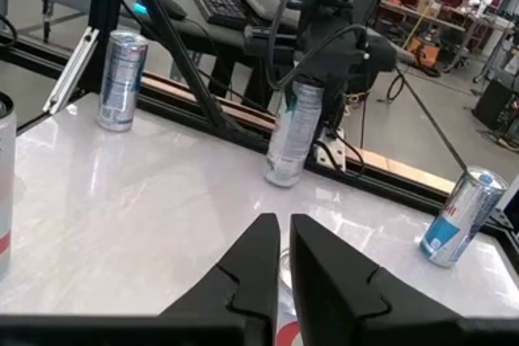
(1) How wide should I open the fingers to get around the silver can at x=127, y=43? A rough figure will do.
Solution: 5 centimetres.
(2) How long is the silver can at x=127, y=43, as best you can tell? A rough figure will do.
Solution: 14 centimetres.
